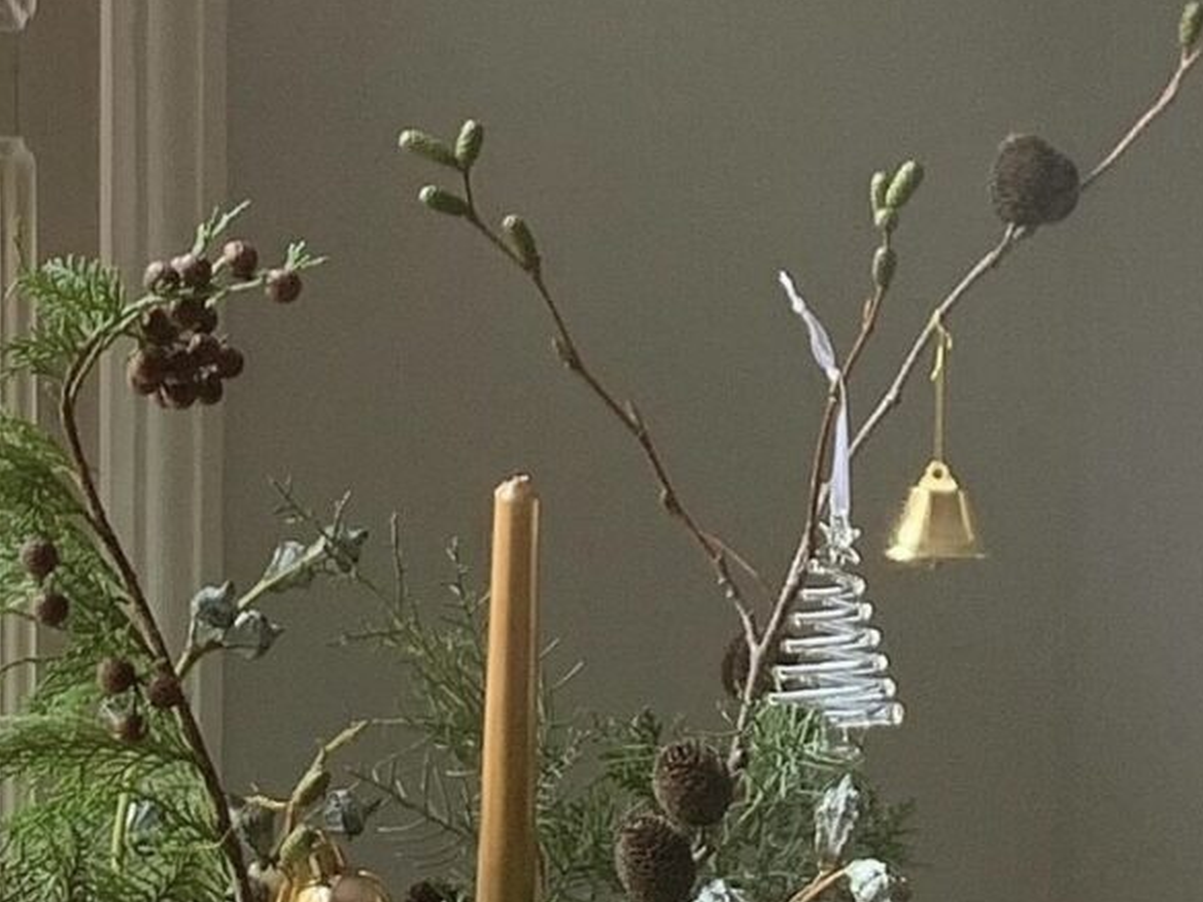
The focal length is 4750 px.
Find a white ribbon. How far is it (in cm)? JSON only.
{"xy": [841, 429], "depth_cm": 152.1}
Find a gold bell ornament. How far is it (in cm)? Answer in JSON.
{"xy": [936, 489], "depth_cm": 154.6}
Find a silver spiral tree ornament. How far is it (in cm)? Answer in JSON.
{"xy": [835, 592], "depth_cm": 155.5}
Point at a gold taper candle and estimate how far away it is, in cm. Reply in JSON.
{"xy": [509, 727], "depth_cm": 150.6}
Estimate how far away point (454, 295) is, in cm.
188.7
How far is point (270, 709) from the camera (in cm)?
180.9
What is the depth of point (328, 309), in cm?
181.7
